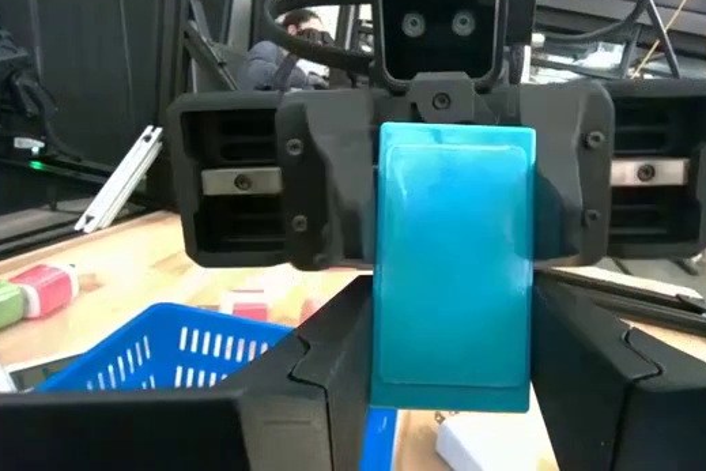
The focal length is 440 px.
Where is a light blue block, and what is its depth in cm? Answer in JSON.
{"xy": [453, 270], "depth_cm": 9.4}
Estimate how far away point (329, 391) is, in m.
0.063
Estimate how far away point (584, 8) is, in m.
3.848
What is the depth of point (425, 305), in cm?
9.3
